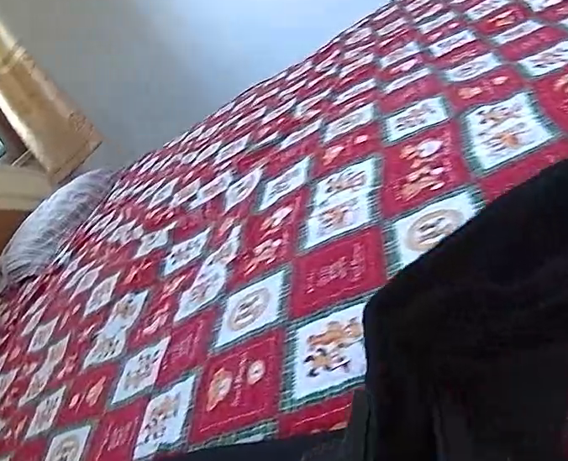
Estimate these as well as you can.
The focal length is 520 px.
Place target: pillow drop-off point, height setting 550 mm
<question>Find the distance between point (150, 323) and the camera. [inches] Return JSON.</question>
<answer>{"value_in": 25.3}</answer>
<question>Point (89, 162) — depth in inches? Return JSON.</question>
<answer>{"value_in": 91.6}</answer>
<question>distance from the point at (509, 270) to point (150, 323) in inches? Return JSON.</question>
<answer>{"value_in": 22.8}</answer>
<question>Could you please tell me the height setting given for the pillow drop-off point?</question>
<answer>550 mm</answer>
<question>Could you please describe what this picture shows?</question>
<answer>A tilted view of a bed with a red and white patchwork-patterned cover, a pillow and a golden curtain at the left, a pale wall behind, and something dark at the lower right.</answer>
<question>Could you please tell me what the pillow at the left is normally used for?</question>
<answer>Resting the head on</answer>
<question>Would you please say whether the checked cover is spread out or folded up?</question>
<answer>Spread out</answer>
